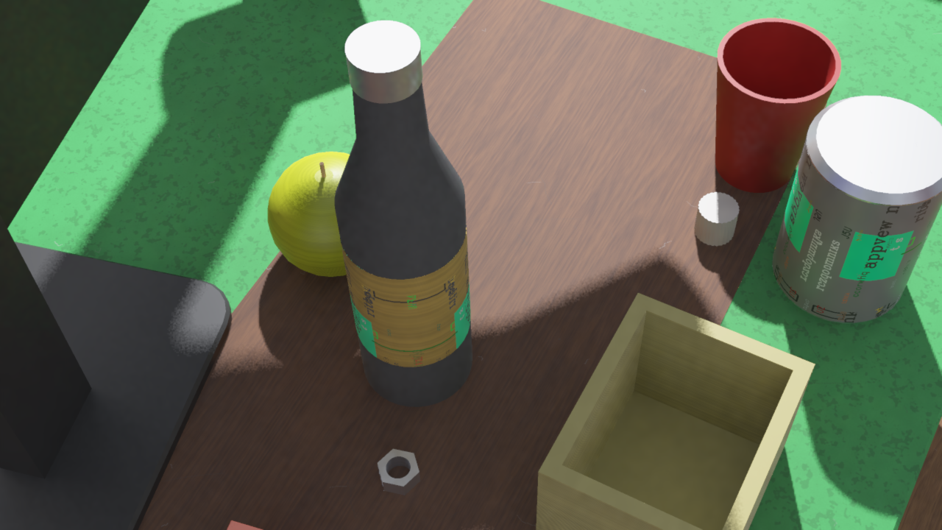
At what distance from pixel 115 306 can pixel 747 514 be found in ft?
1.20

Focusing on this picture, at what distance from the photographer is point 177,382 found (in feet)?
2.14

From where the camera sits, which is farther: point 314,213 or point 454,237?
point 314,213

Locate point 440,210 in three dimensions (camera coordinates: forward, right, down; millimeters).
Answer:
(540, -14, -24)

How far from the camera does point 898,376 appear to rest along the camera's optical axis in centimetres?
65.6

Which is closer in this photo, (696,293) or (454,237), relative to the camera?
(454,237)

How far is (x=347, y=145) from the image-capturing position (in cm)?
76.7

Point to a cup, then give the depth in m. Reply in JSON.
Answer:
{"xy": [764, 124], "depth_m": 0.677}

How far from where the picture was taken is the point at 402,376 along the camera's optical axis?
0.63 metres

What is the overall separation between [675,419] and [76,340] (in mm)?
328

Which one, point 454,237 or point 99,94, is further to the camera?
point 99,94

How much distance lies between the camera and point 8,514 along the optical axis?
23.96 inches

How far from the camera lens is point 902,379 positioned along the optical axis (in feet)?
2.15

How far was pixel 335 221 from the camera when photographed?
65.7 cm

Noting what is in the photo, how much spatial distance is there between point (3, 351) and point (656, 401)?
326 millimetres

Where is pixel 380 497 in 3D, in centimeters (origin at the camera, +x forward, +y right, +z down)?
(62.0, -4.6, 11.8)

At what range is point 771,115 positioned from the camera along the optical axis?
0.67m

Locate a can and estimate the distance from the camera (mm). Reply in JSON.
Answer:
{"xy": [859, 208], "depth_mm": 598}

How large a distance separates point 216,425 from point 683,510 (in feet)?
0.81
